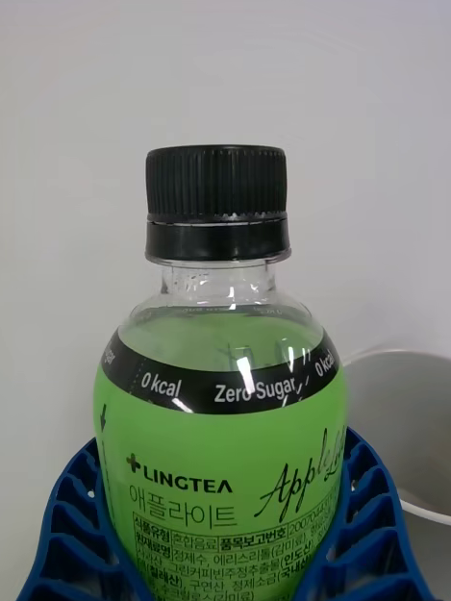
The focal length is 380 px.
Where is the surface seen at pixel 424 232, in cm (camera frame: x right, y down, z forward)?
(21.1, -7.3, 39.9)

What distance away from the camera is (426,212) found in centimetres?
39.4

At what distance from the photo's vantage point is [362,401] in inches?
17.98

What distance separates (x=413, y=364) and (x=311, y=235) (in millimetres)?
211

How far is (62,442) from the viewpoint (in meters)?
0.326

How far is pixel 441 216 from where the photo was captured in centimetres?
40.0

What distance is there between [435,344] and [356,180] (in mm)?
234

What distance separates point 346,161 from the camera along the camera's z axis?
35.8 cm

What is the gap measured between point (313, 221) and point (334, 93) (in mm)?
116

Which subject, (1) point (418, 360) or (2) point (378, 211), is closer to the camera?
(2) point (378, 211)

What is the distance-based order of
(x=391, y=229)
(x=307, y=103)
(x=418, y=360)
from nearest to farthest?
(x=307, y=103) → (x=391, y=229) → (x=418, y=360)

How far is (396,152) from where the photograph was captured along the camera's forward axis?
1.219ft

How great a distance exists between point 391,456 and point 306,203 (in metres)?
0.358

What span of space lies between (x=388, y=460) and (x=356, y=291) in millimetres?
258

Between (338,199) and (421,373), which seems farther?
(421,373)

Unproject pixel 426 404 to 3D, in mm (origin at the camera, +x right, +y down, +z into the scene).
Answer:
(244, 126, 453)

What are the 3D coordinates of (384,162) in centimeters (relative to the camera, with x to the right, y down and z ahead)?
(15.5, -13.5, 36.9)

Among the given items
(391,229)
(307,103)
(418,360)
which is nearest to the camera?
(307,103)

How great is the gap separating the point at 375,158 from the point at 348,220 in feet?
0.213

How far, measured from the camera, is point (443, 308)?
17.73 inches

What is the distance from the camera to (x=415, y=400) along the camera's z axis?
0.457 m

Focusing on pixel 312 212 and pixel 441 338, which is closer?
pixel 312 212

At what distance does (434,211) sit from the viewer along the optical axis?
15.59 inches
